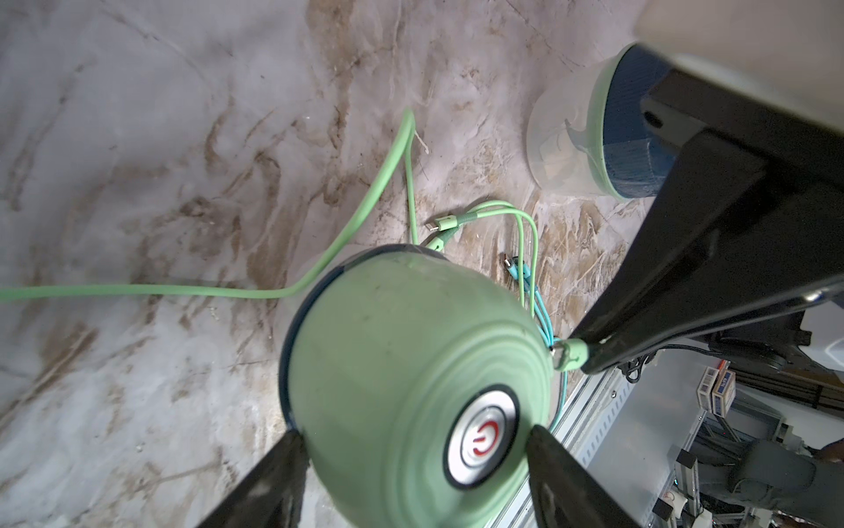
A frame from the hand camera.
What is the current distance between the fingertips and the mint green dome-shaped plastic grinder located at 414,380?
Distance from the claw tips to the mint green dome-shaped plastic grinder located at 414,380 is estimated at 3.8 centimeters.
